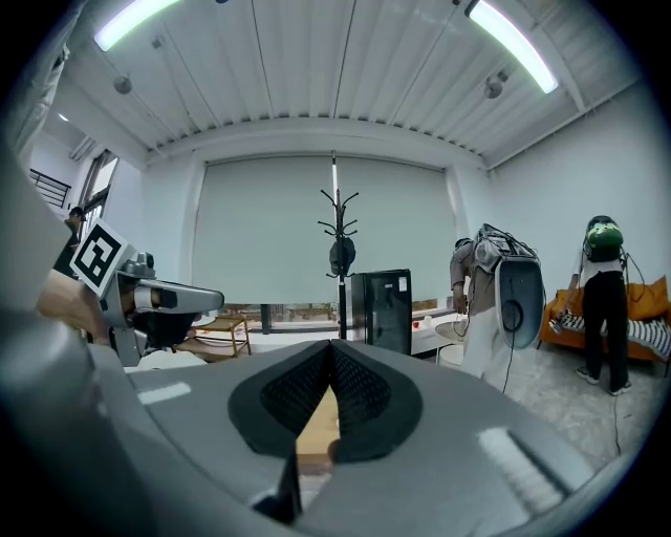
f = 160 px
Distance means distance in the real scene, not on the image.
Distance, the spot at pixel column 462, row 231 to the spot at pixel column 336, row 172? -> 1.78 m
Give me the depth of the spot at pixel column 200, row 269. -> 1.47 m
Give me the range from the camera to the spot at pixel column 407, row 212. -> 1.75 m
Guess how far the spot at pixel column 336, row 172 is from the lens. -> 1.72 m
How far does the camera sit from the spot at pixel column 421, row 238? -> 1.74 m
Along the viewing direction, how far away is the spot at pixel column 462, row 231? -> 1.70 m
